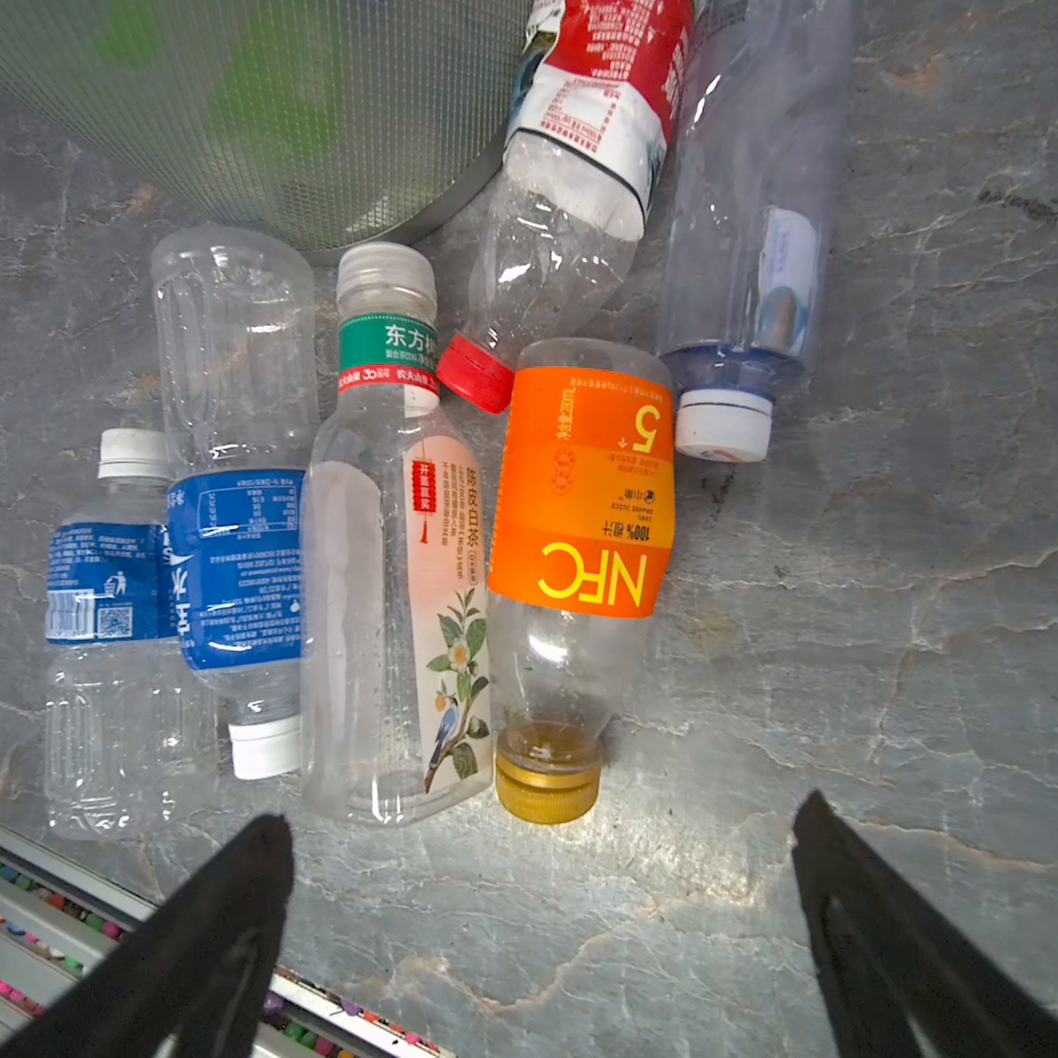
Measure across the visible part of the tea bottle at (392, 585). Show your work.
True size ≈ 20.6 cm
Endpoints: (383, 245), (399, 826)
Size in the image = √((399 - 383)² + (826 - 245)²) = 581 px
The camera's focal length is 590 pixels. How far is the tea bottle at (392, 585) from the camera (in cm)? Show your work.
Depth = focal length · true size / size in the image = 590 · 20.6 / 581 = 20.9 cm
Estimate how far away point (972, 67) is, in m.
0.220
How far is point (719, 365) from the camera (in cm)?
19.6
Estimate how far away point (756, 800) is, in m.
0.227
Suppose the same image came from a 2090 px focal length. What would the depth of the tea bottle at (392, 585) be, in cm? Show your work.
Depth = focal length · true size / size in the image = 2090 · 20.6 / 581 = 74.1 cm
